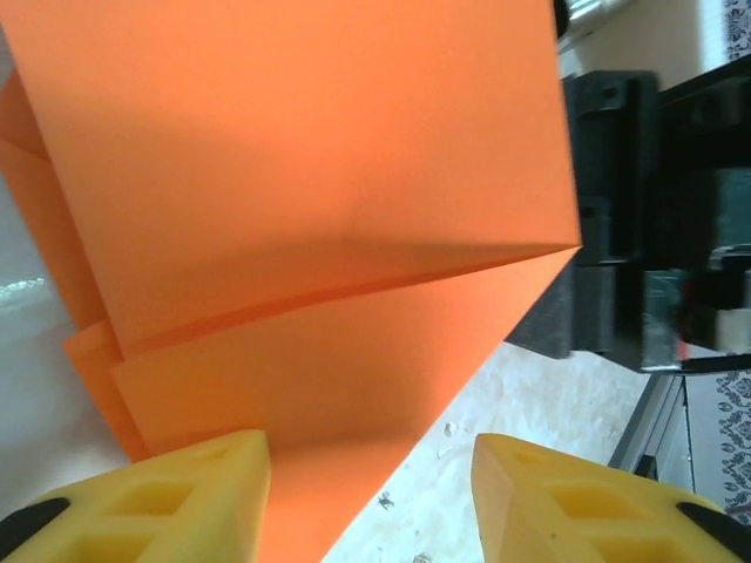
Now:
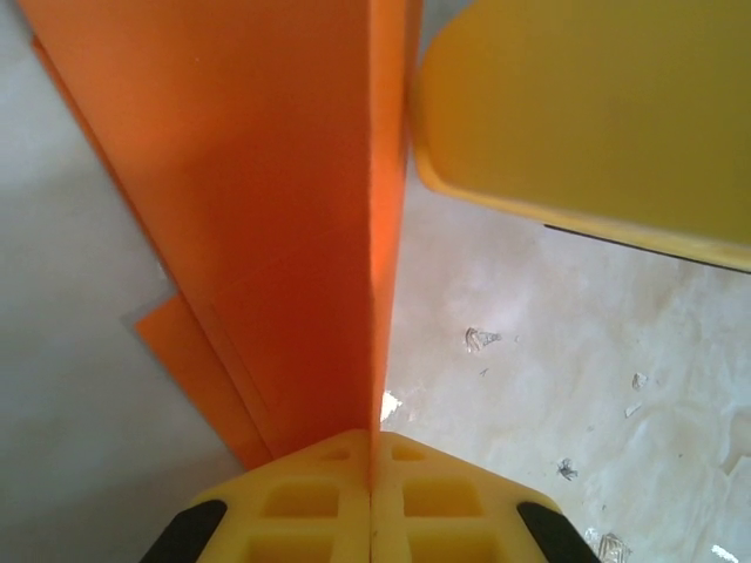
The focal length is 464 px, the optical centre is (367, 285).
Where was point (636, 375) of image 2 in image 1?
[448, 424]
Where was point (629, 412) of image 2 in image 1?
[441, 453]
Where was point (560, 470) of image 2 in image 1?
[380, 501]
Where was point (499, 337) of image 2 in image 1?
hidden
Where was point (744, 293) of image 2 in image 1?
[540, 359]
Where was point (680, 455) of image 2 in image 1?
hidden
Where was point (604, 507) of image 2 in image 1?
[418, 532]
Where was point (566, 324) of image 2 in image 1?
hidden
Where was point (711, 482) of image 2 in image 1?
hidden
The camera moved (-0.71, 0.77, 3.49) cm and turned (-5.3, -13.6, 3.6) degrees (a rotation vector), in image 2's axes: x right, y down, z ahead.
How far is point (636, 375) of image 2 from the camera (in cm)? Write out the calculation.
In image 1: (448, 424)
Lens distortion: small
Without the rotation = (448, 424) rotated by (5.3, 13.6, -3.6) degrees = (573, 378)
Parallax in x = 573 - 636 = -63 px
Pixels from centre = 573 - 367 = 206 px
Depth = (focal length * move right - pixels from centre * move ahead) / parallax = (464 * (-0.71) - 206 * 3.49) / (-63) = (-329.44 - 718.94) / (-63) = -1048.38 / (-63) = 16.6 cm
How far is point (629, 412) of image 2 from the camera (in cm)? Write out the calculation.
In image 1: (441, 453)
Lens distortion: small
Without the rotation = (441, 453) rotated by (5.3, 13.6, -3.6) degrees = (567, 407)
Parallax in x = 567 - 629 = -62 px
Pixels from centre = 567 - 367 = 200 px
Depth = (focal length * move right - pixels from centre * move ahead) / parallax = (464 * (-0.71) - 200 * 3.49) / (-62) = (-329.44 - 698) / (-62) = -1027.44 / (-62) = 16.6 cm
